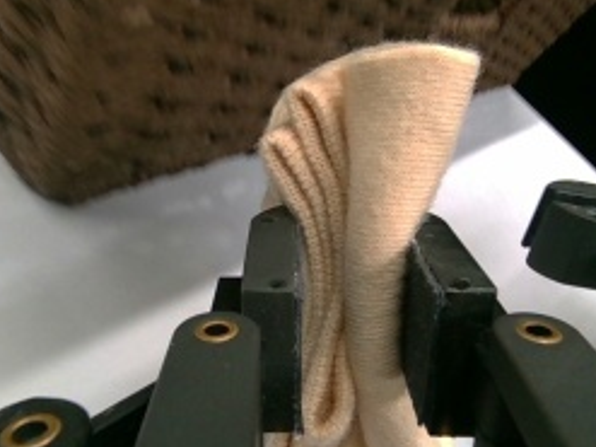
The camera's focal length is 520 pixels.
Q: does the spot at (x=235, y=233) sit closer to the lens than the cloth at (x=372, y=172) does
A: no
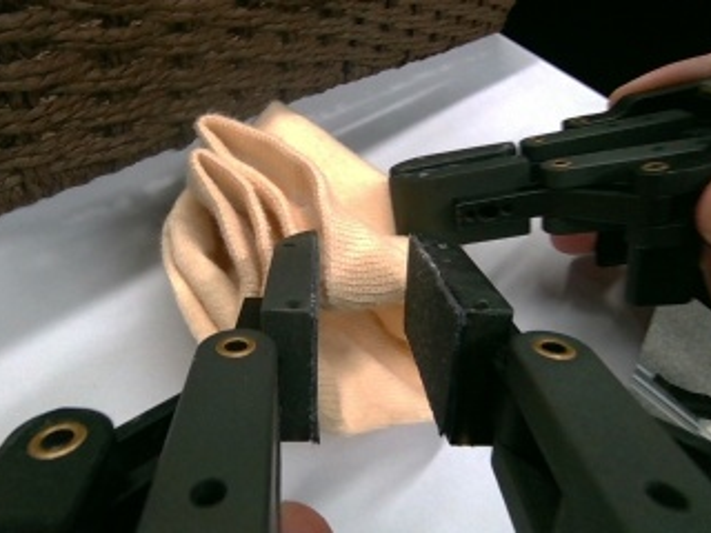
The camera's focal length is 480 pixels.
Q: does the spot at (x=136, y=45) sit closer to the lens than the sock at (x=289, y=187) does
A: no
